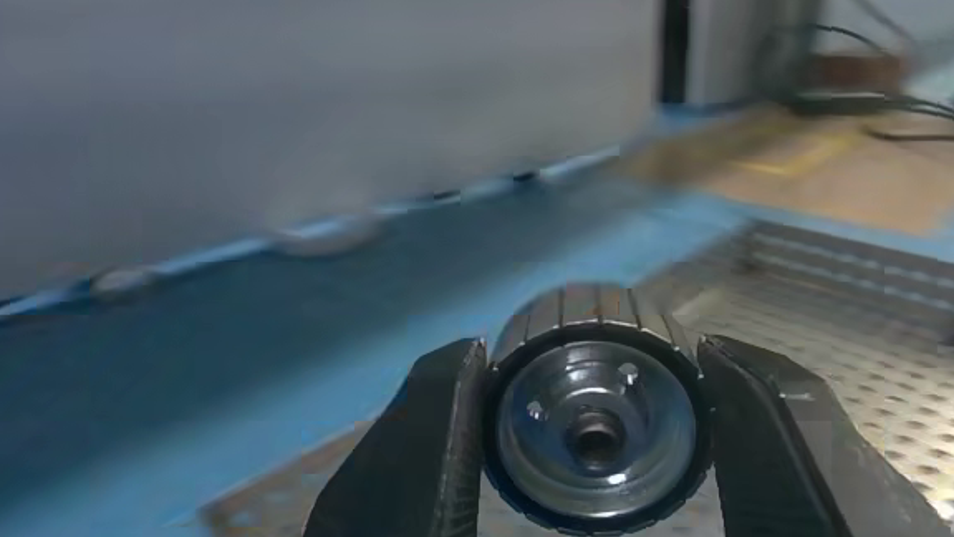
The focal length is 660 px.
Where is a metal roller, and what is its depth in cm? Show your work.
Position in the image: (597, 420)
Endpoints: (597, 284), (597, 534)
Span in pixels = 534 − 284 = 250 px
Real span ≈ 3.7 cm
Distance from the camera = focal length × real span / span in pixels = 660 × 3.7 / 250 = 9.8 cm
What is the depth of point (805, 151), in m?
0.718
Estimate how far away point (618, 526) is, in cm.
9.3
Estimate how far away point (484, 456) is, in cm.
9.4
